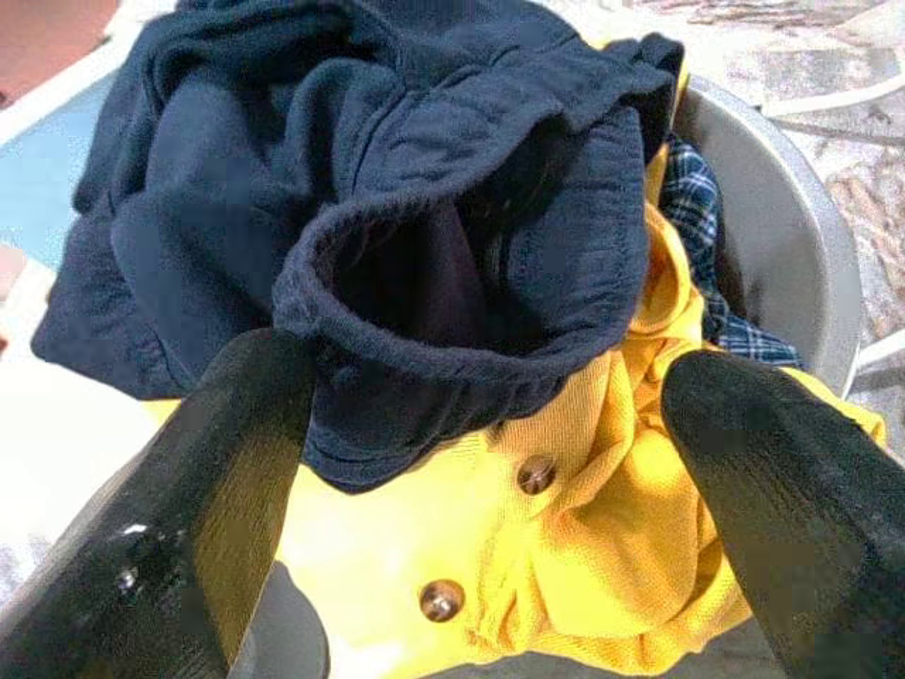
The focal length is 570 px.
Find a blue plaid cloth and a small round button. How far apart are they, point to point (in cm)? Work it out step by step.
Blue plaid cloth: pixel (689, 198), depth: about 29.7 cm
Small round button: pixel (441, 597), depth: about 15.9 cm
Difference in the image plane: about 19.3 cm
Depth difference = 29.7 - 15.9 = 13.8 cm
Distance = sqrt(difference in the image plane^2 + depth difference^2) = sqrt(19.3^2 + 13.8^2) = 23.7 cm
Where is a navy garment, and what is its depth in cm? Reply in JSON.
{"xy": [482, 166], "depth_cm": 13.6}
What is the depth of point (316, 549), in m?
0.173
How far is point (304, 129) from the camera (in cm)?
14.4
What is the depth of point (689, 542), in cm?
15.7
